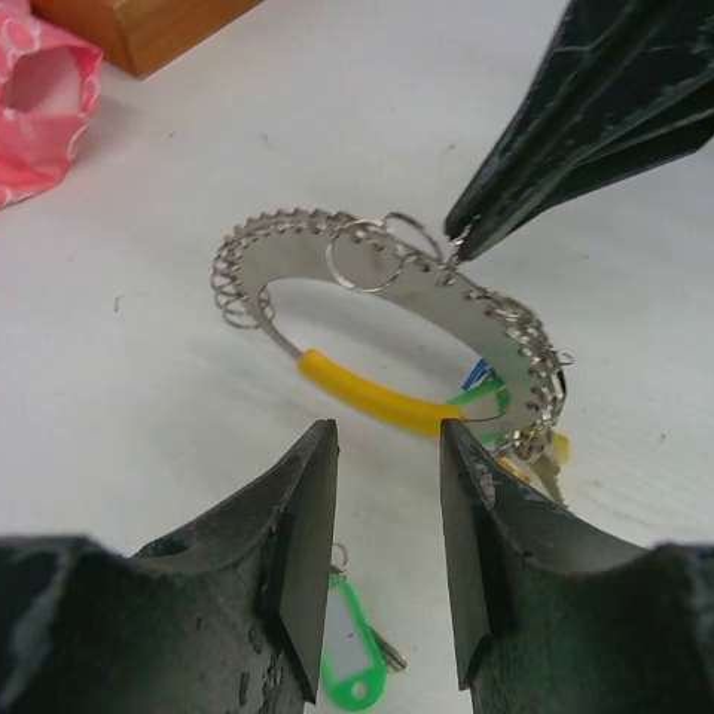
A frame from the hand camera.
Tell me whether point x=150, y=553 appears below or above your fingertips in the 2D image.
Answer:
below
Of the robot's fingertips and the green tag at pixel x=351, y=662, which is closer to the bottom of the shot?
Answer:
the green tag at pixel x=351, y=662
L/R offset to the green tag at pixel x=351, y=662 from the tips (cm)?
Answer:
left by 1.4 centimetres
